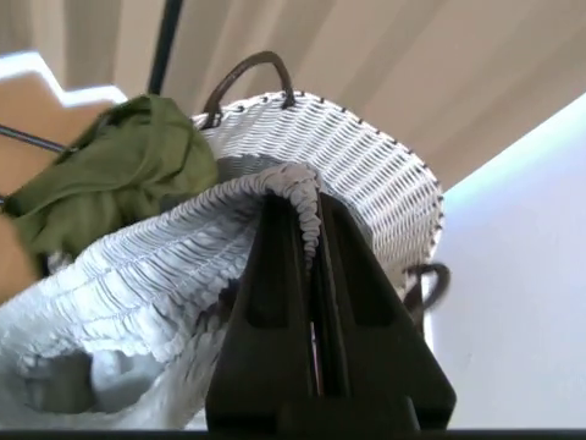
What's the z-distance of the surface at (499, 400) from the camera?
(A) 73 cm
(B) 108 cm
A

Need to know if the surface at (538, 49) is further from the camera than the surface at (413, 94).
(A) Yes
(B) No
B

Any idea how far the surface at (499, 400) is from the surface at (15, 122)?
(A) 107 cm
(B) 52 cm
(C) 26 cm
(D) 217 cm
A

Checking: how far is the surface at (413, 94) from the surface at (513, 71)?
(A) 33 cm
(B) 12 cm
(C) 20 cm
C

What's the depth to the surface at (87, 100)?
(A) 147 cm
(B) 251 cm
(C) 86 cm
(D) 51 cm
C

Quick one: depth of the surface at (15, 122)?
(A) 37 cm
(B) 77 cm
B

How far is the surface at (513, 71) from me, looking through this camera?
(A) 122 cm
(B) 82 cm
B

